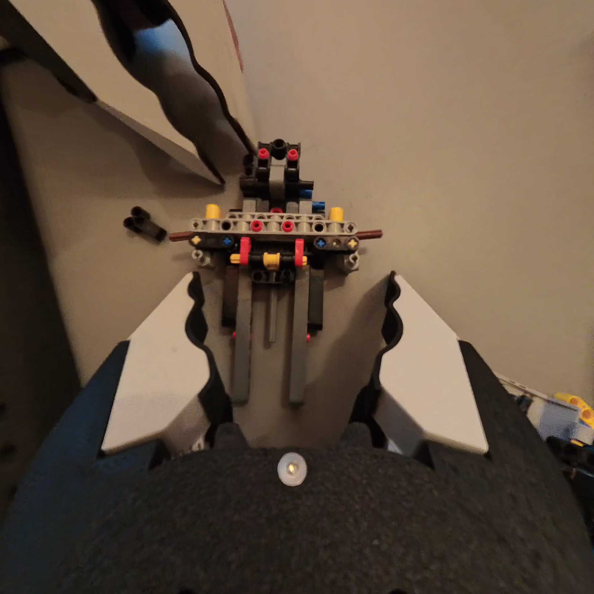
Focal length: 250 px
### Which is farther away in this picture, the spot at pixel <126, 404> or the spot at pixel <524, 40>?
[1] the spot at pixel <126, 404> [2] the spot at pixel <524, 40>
[2]

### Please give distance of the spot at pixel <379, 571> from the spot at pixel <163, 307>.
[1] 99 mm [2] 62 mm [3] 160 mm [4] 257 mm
[1]

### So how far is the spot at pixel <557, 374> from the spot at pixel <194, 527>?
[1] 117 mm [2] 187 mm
[2]

